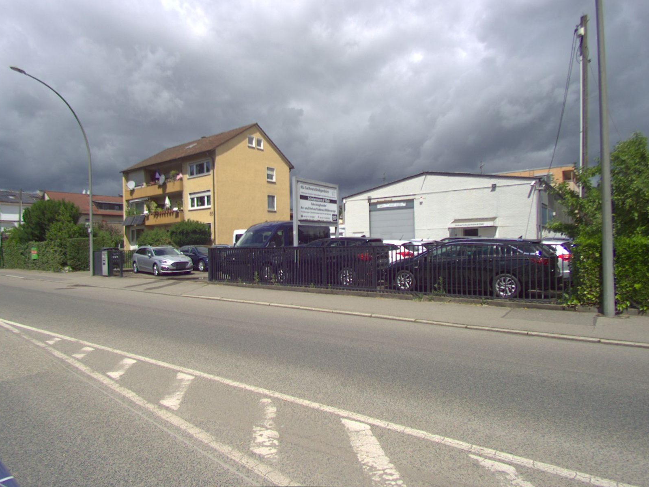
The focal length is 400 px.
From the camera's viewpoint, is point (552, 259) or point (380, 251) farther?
point (380, 251)

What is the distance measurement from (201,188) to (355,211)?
13484mm

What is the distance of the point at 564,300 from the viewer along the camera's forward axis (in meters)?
9.21

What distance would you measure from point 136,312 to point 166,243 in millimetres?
21113

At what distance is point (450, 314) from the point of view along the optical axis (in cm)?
881

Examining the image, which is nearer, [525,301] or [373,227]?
[525,301]

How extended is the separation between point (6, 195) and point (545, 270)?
92159 mm

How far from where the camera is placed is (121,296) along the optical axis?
13.0 metres

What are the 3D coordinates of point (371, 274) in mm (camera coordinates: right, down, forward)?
(1470, 948, 12917)

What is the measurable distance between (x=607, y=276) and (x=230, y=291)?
33.0 feet

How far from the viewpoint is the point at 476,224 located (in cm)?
2848

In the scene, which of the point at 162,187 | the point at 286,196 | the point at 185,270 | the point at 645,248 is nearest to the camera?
the point at 645,248

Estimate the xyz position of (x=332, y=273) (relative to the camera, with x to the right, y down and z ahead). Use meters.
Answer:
(0.23, 0.87, 12.21)

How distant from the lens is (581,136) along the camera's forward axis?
9.92 meters

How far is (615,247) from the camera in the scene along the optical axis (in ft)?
27.2

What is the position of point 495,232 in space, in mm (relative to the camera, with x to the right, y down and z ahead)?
(11809, -741, 29158)

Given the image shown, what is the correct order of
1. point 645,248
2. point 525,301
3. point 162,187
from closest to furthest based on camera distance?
point 645,248
point 525,301
point 162,187

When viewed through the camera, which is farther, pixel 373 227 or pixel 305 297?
pixel 373 227

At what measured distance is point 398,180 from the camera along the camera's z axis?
33.2 m

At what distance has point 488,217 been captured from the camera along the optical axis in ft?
96.8

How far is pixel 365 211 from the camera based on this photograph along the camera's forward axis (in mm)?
35005

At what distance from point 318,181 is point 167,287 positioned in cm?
709

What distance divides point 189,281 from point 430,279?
10.8m
